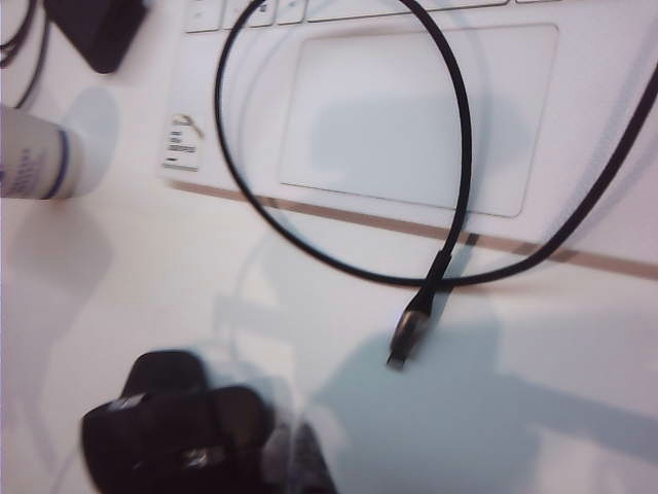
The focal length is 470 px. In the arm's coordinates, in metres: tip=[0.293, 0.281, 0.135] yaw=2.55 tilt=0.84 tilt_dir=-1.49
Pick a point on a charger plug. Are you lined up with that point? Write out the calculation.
Charger plug: pixel (410, 331)
Where the gripper would land if it went straight down: (462, 364)
Error right in the picture ≈ -0.017 m
Error up in the picture ≈ 0.011 m
Picture right, in the arm's axes = (cos(yaw), sin(yaw)) = (cos(2.55), sin(2.55)) = (-0.830, 0.558)
Picture up, in the arm's axes = (-sin(yaw), cos(yaw)) = (-0.558, -0.830)
Move = error right × picture right + error up × picture up = -0.017 × (-0.830, 0.558) + 0.011 × (-0.558, -0.830) = (0.008, -0.019) m
New position = tip + move = (0.293, 0.281) + (0.008, -0.019) = (0.301, 0.262) m
Distance to move = √(0.008² + (-0.019)²) = 0.021 m
Lined up (within 0.02 m)? 0.021 ≥ 0.02, so no
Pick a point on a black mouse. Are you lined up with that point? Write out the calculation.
Black mouse: pixel (176, 433)
Where the gripper would land if it went straight down: (462, 364)
Error right in the picture ≈ -0.117 m
Error up in the picture ≈ -0.040 m
Picture right, in the arm's axes = (cos(yaw), sin(yaw)) = (cos(2.55), sin(2.55)) = (-0.830, 0.558)
Picture up, in the arm's axes = (-sin(yaw), cos(yaw)) = (-0.558, -0.830)
Move = error right × picture right + error up × picture up = -0.117 × (-0.830, 0.558) + (-0.040) × (-0.558, -0.830) = (0.119, -0.032) m
New position = tip + move = (0.293, 0.281) + (0.119, -0.032) = (0.412, 0.249) m
Distance to move = √(0.119² + (-0.032)²) = 0.123 m
Lined up (within 0.02 m)? 0.123 ≥ 0.02, so no
